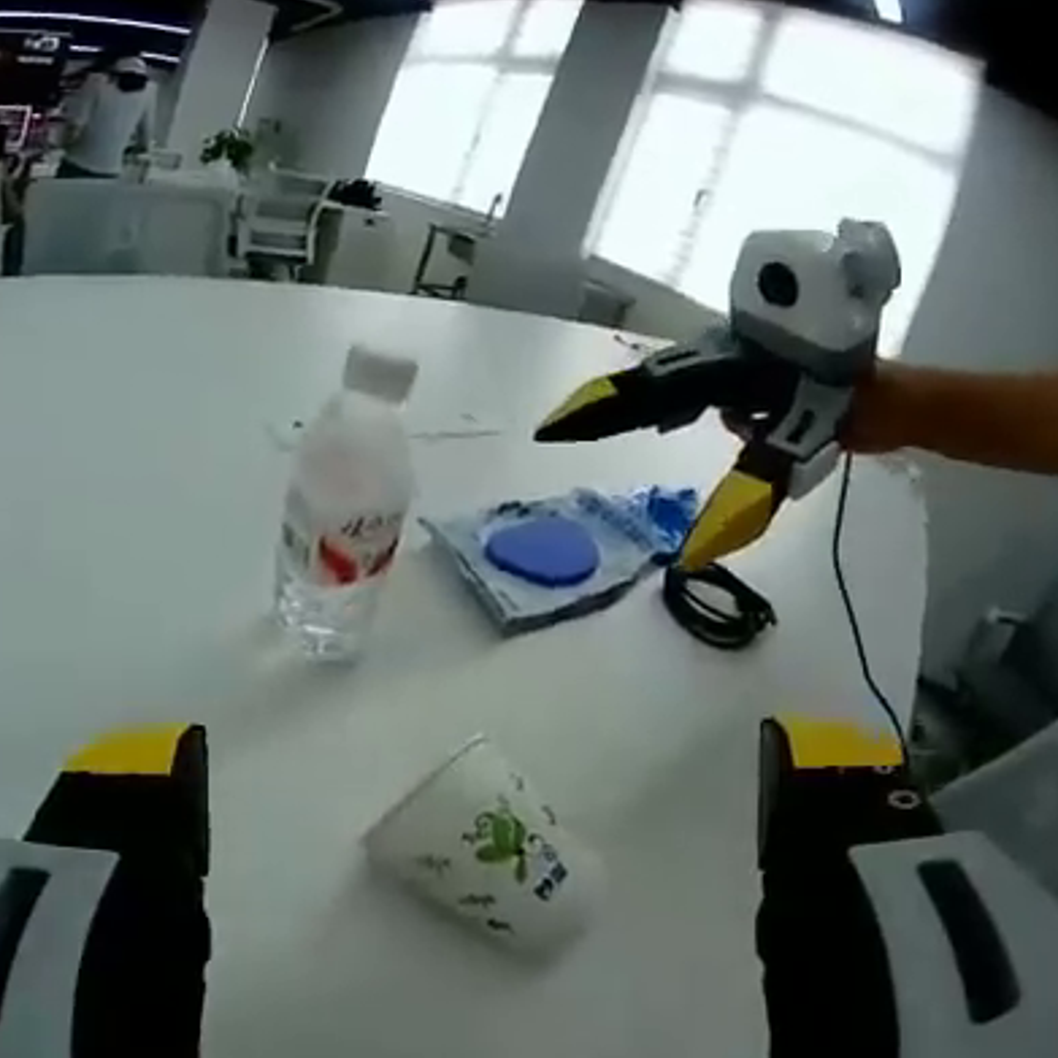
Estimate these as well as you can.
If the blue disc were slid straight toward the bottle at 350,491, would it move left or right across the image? left
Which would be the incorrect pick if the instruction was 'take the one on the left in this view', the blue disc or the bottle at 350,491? the blue disc
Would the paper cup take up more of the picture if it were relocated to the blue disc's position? no
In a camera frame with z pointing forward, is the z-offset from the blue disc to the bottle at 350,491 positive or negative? negative
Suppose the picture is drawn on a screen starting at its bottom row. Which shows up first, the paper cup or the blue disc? the paper cup
